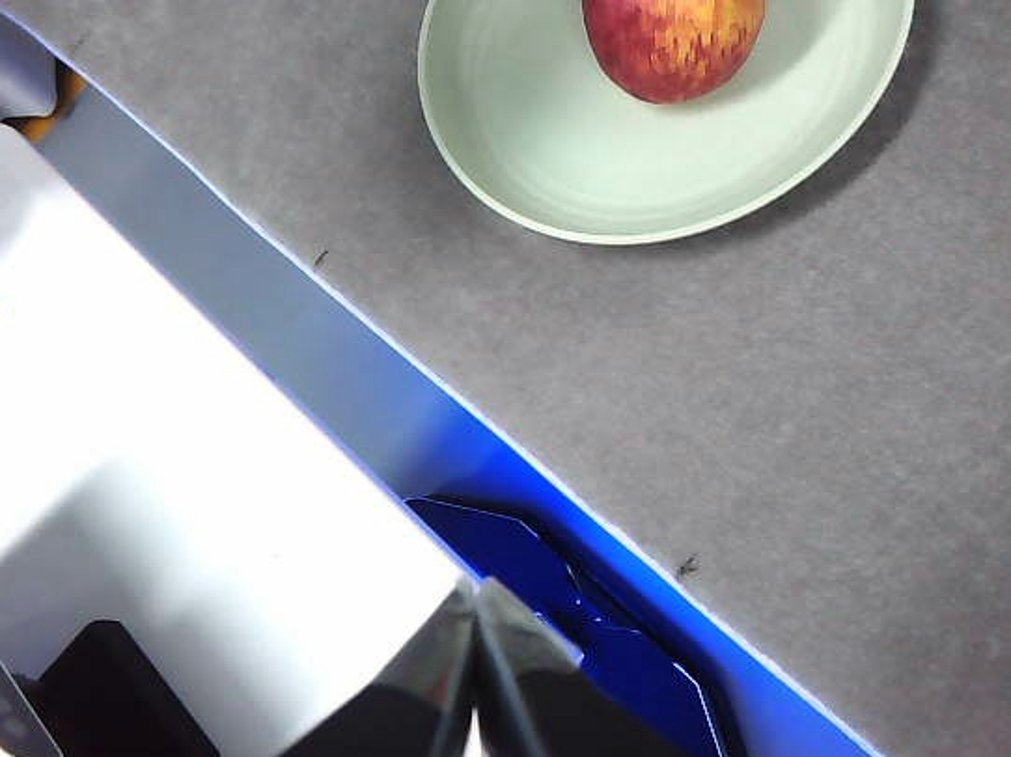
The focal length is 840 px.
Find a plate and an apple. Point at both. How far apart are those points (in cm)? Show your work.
Plate: pixel (575, 150), depth ≈ 36.9 cm
Apple: pixel (672, 41), depth ≈ 31.3 cm
Gap in the image plane ≈ 3.6 cm
Depth gap = 36.9 - 31.3 = 5.6 cm
Straight-line distance = √(gap in the image plane² + depth gap²) = √(3.6² + 5.6²) = 6.7 cm
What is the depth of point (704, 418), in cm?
32.8
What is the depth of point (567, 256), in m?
0.361
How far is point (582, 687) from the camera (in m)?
0.097
